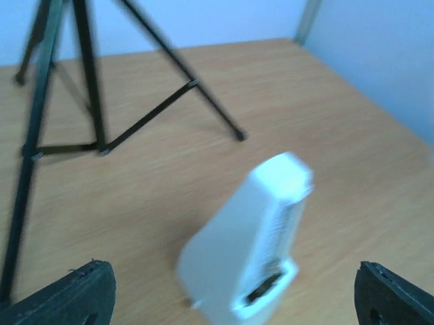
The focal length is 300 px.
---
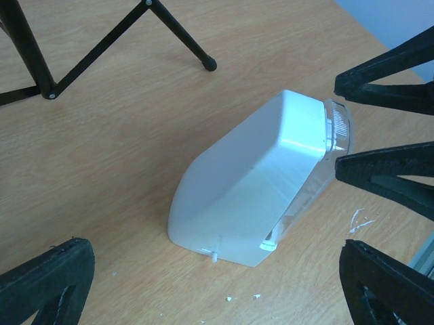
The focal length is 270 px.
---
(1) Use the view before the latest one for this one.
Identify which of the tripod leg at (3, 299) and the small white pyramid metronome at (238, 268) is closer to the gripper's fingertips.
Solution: the small white pyramid metronome
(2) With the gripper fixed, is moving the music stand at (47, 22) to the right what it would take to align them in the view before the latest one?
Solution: yes
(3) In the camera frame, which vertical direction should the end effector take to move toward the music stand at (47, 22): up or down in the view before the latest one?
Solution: up
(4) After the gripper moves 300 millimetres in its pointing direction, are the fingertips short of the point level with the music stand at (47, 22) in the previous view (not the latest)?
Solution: no
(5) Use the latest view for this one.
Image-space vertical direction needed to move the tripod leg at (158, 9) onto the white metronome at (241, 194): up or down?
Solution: down
